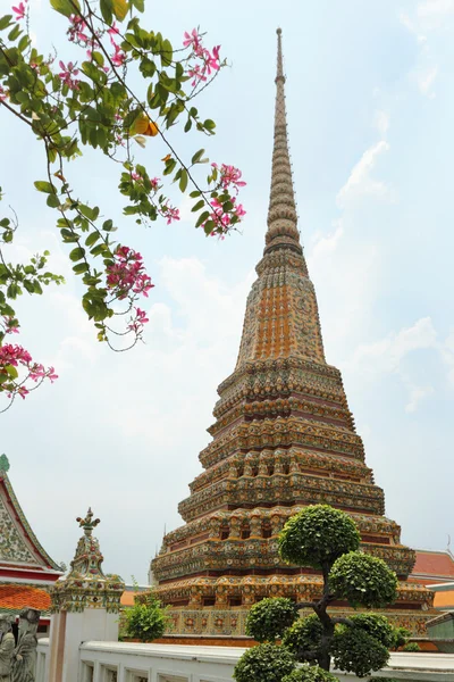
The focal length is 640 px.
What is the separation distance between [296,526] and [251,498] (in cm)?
1150

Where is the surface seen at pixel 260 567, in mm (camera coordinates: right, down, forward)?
(847, 5728, 16156)

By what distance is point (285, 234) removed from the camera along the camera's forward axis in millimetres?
26156

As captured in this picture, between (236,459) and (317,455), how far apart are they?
2.35m

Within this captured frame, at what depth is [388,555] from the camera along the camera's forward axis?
1720 cm

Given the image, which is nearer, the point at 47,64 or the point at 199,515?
the point at 47,64

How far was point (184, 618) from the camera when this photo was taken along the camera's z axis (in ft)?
50.8

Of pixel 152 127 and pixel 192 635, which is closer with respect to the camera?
pixel 152 127

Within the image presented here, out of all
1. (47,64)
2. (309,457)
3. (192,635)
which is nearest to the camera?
(47,64)

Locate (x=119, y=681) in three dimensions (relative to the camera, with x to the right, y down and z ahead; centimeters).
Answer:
(-161, 511, 960)

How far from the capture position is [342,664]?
575cm

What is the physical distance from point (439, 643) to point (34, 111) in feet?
46.9

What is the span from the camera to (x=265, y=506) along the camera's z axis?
1755cm

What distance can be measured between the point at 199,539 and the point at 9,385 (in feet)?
43.8

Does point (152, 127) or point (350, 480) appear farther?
point (350, 480)

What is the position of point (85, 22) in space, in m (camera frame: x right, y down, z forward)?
(-0.76, -1.72, 3.45)

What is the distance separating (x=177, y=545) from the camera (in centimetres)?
1978

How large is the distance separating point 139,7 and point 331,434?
17.3m

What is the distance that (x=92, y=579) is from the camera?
11688 mm

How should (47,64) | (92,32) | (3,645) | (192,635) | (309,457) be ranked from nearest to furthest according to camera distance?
(92,32)
(47,64)
(3,645)
(192,635)
(309,457)

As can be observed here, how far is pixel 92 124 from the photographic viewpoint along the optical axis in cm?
368

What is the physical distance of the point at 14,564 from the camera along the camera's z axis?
20531mm

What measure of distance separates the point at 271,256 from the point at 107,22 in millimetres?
22266
